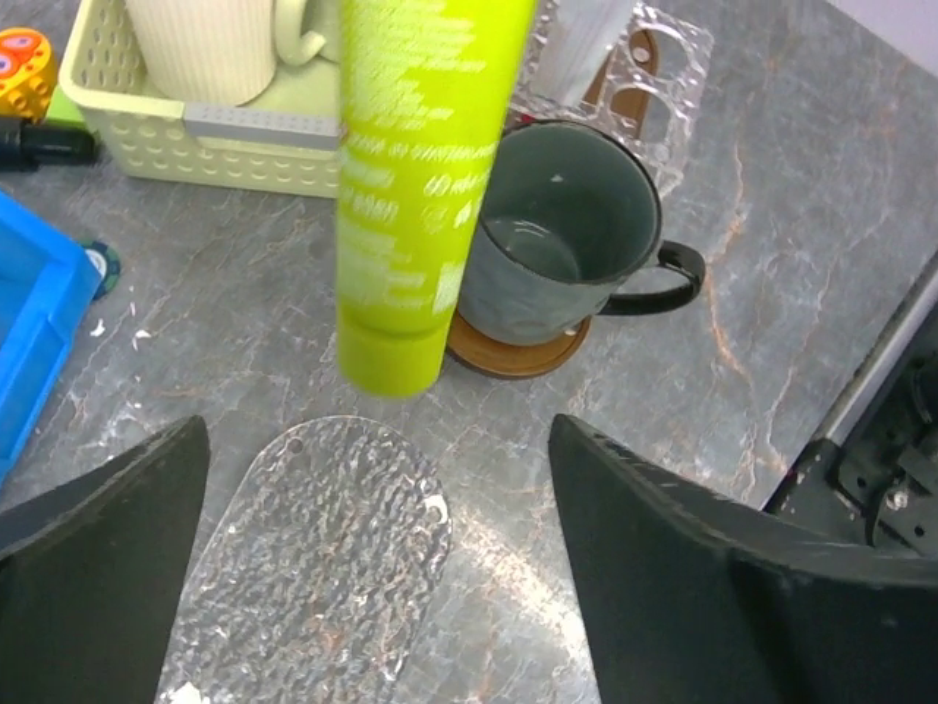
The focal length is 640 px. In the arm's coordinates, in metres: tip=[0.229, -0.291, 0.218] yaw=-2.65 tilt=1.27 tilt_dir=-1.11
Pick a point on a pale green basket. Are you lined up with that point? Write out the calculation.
Pale green basket: at (210, 140)
Where the gripper would land if it went straight down: (349, 532)
Offset right in the picture ≈ -0.082 m
Offset up in the picture ≈ 0.203 m
Picture right, in the arm's axes = (cos(yaw), sin(yaw)) = (cos(-2.65), sin(-2.65)) = (-0.882, -0.472)
Picture up, in the arm's axes = (-sin(yaw), cos(yaw)) = (0.472, -0.882)
Move = offset right · picture right + offset up · picture up = -0.082 · (-0.882, -0.472) + 0.203 · (0.472, -0.882) = (0.168, -0.140) m
Target = tip + move = (0.229, -0.291) + (0.168, -0.140) = (0.397, -0.431) m
Length of the move = √(0.168² + (-0.140)²) = 0.219 m
Lined up (within 0.02 m)? 0.219 ≥ 0.02, so no
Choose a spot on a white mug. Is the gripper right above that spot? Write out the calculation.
White mug: at (195, 44)
Where the gripper would land if it went straight down: (349, 532)
Offset right in the picture ≈ -0.093 m
Offset up in the picture ≈ 0.260 m
Picture right, in the arm's axes = (cos(yaw), sin(yaw)) = (cos(-2.65), sin(-2.65)) = (-0.882, -0.472)
Picture up, in the arm's axes = (-sin(yaw), cos(yaw)) = (0.472, -0.882)
Move = offset right · picture right + offset up · picture up = -0.093 · (-0.882, -0.472) + 0.260 · (0.472, -0.882) = (0.205, -0.185) m
Target = tip + move = (0.229, -0.291) + (0.205, -0.185) = (0.434, -0.476) m
Length of the move = √(0.205² + (-0.185)²) = 0.276 m
Lined up (within 0.02 m)? 0.276 ≥ 0.02, so no
